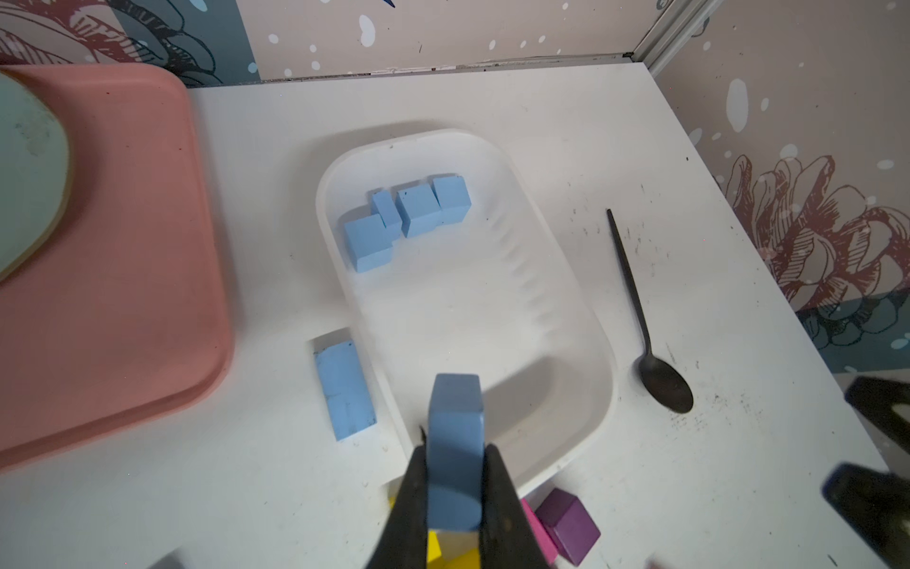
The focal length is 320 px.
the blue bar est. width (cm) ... 2.9
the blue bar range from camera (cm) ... 23.0
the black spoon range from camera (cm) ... 33.1
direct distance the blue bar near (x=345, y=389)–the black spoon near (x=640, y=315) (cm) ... 29.2
